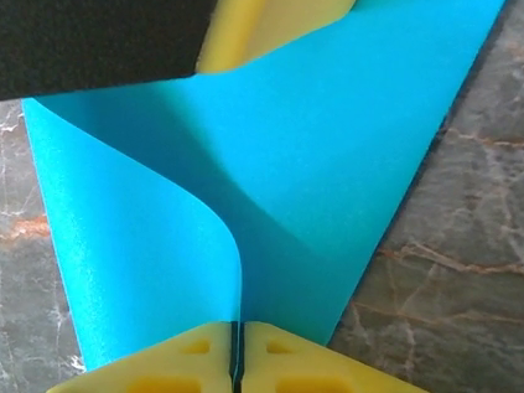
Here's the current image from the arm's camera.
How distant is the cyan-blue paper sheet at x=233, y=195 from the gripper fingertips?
1.1 in

